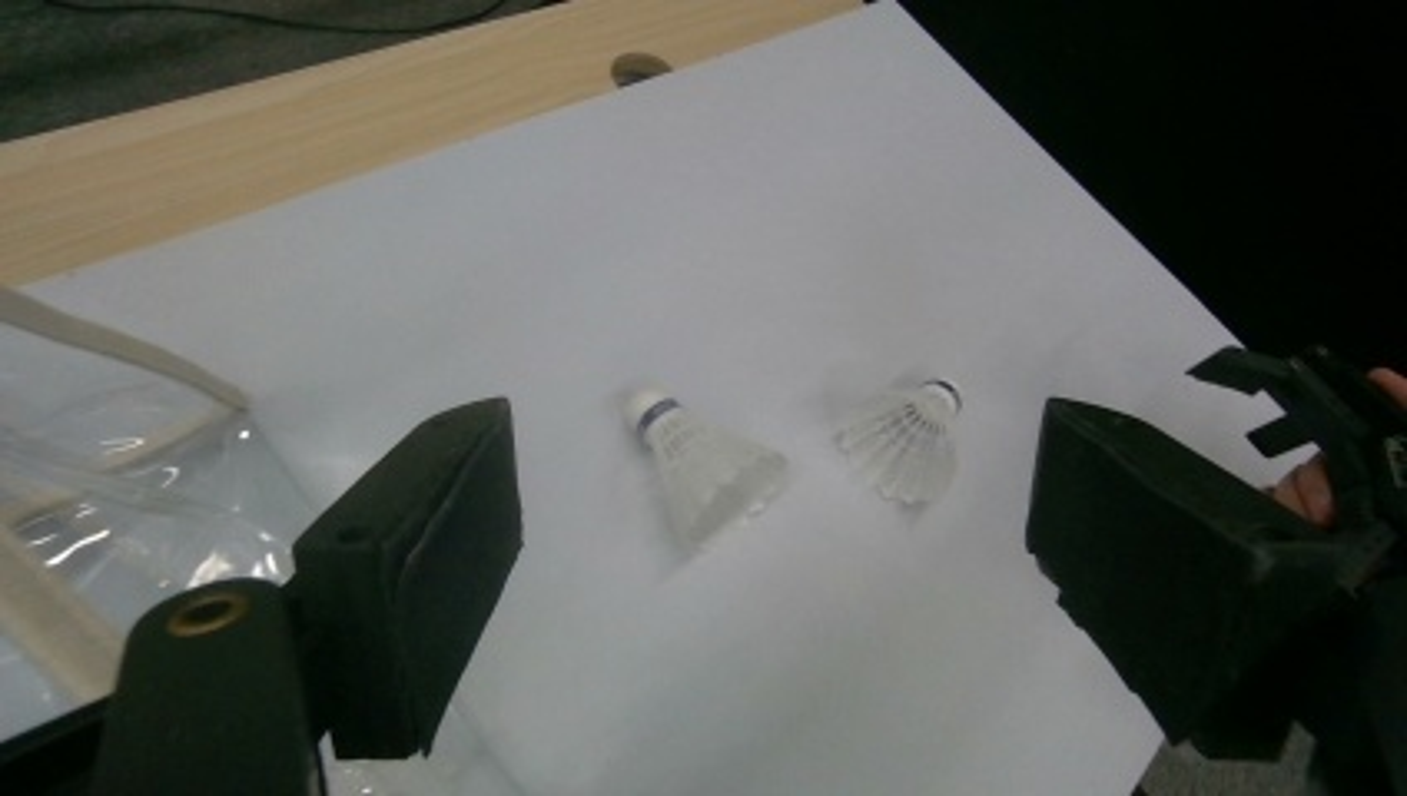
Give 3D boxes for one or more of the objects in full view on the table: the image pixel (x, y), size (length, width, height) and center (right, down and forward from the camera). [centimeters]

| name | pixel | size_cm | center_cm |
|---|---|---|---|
| white shuttlecock | [711, 479] | [7.1, 6.4, 5.6] | [0.5, 2.5, 34.4] |
| white shuttlecock | [900, 442] | [6.4, 6.3, 2.0] | [11.7, 2.5, 40.2] |

